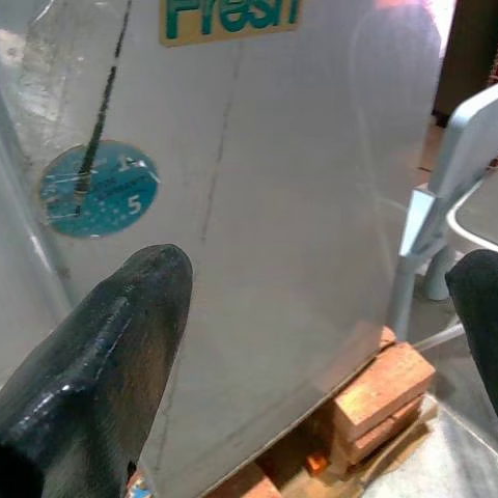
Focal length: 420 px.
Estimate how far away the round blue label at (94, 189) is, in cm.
25.1
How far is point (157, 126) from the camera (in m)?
0.267
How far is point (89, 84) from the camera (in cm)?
22.9
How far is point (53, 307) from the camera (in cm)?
28.8
